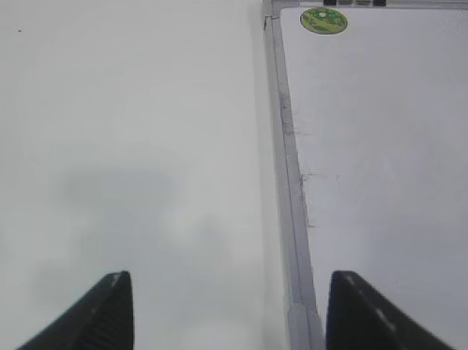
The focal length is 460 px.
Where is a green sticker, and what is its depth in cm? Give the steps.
Location: (323, 21)
Edge pixels: (301, 21), (347, 21)
Apparent size = 347 − 301 = 46 px
Real size ≈ 5.3 cm
Depth = focal length × real size ÷ apparent size = 460 × 5.3 ÷ 46 = 53.0 cm
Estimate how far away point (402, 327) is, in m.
0.089
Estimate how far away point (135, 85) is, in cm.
47.5
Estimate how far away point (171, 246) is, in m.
0.358
